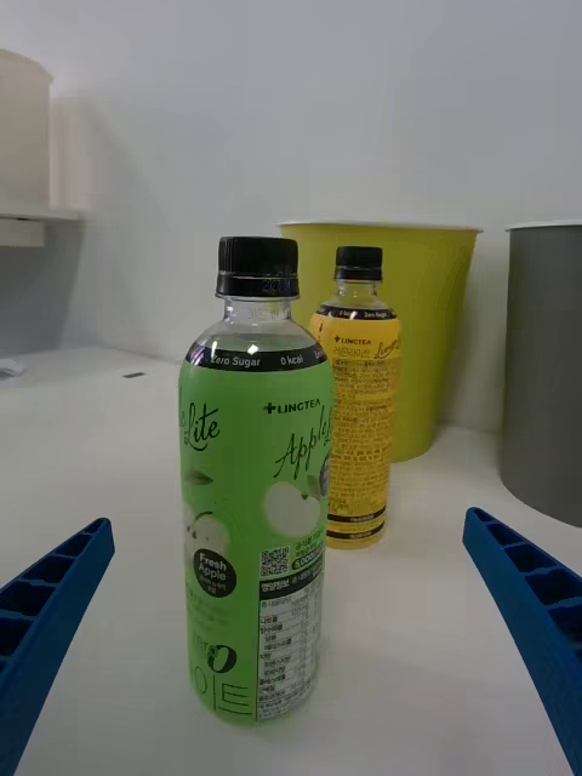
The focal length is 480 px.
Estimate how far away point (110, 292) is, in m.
0.930
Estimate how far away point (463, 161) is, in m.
0.525
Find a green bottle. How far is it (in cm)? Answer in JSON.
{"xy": [255, 485], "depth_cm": 17.6}
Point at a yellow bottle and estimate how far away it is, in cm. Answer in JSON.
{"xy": [357, 418], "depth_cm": 31.0}
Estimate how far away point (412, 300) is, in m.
0.426
